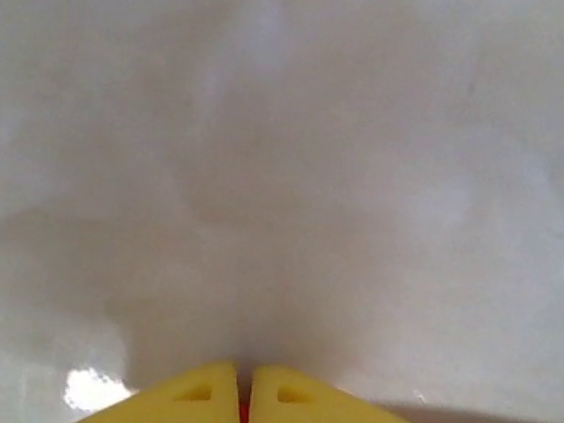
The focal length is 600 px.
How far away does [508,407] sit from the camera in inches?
4.02

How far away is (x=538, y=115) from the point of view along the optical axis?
0.085 metres

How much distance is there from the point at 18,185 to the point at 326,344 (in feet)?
0.173

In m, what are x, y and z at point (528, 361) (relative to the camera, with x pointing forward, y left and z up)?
(0.099, -0.039, -0.024)

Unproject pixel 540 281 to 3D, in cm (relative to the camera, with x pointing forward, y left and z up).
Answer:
(9.4, -3.9, -1.1)

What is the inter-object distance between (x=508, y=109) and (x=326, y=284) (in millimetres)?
36

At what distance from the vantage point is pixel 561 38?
0.268ft

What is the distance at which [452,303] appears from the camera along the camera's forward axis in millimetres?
95

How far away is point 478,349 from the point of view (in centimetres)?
9.8

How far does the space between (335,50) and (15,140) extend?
0.046 metres

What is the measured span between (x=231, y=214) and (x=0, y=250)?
0.035 m

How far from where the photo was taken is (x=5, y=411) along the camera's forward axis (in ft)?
0.319

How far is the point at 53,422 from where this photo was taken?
0.323ft

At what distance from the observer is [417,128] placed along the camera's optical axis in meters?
0.085

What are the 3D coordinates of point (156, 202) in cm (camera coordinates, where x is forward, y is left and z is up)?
(8.6, 1.8, 0.1)

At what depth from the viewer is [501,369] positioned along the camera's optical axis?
9.9 cm

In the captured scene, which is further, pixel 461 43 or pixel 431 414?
pixel 431 414

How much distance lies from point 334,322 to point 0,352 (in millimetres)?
53

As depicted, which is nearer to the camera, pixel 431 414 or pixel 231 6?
pixel 231 6

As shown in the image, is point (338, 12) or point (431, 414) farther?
point (431, 414)
